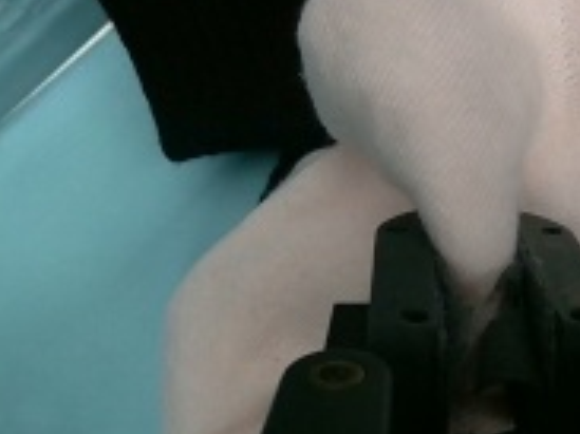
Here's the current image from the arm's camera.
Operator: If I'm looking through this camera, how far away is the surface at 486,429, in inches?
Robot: 3.3 in
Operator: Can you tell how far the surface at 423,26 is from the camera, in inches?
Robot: 3.3 in
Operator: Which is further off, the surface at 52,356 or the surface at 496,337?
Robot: the surface at 52,356
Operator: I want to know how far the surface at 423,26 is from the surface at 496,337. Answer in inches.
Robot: 1.5 in
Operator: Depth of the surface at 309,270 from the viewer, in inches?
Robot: 3.9 in
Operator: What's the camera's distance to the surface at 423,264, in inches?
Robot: 3.3 in
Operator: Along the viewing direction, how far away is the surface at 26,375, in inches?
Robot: 6.2 in
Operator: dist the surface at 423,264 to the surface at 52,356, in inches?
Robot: 4.0 in
